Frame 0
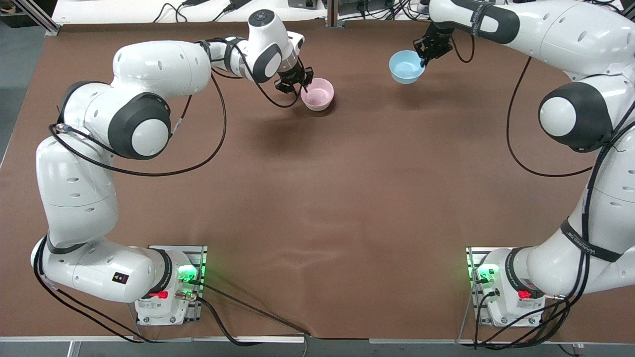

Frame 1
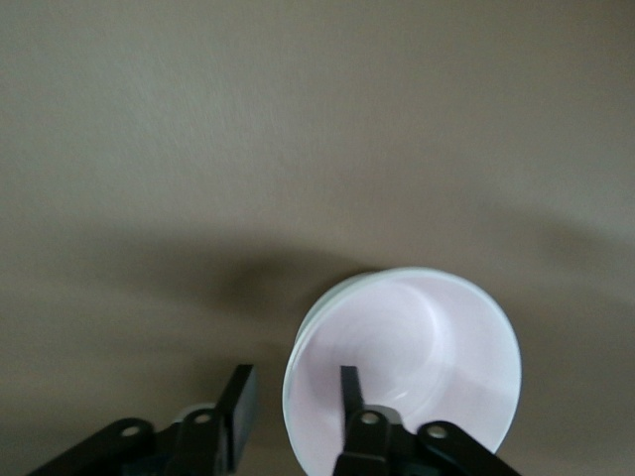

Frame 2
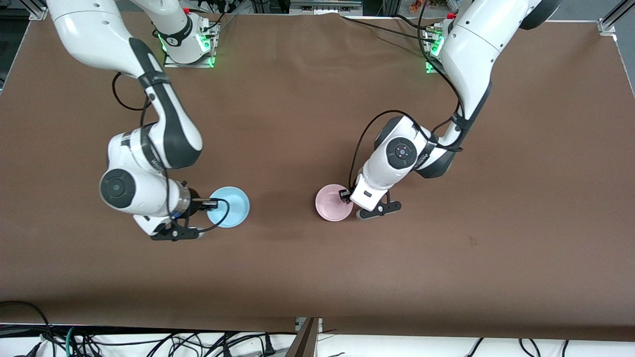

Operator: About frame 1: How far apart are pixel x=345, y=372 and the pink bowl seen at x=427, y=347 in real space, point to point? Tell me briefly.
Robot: About 8.9 cm.
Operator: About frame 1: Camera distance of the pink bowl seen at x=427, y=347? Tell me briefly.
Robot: Looks like 22.4 cm.
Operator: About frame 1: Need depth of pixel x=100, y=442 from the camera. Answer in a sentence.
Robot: Pixel x=100, y=442 sits about 10.3 cm away.
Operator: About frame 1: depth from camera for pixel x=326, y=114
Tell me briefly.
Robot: 20.6 cm or so.
